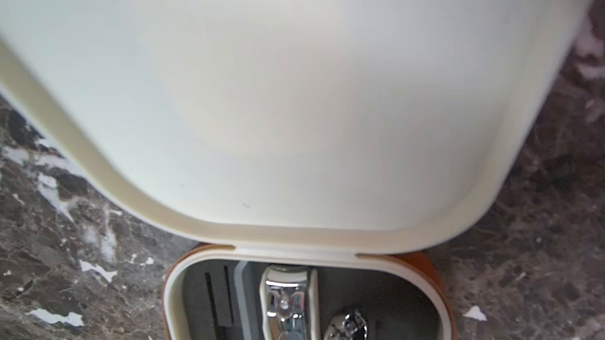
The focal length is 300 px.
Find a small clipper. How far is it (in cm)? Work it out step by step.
Pixel: (288, 285)
Edge pixels: (265, 338), (320, 335)
Size in the image = sqrt((320 - 265)^2 + (338 - 335)^2) = 55 px
True size: about 2.0 cm
Depth = focal length * true size / size in the image = 300 * 2.0 / 55 = 10.9 cm
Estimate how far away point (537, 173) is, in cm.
9.9
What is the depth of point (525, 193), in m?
0.102
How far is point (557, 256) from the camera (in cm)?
10.7
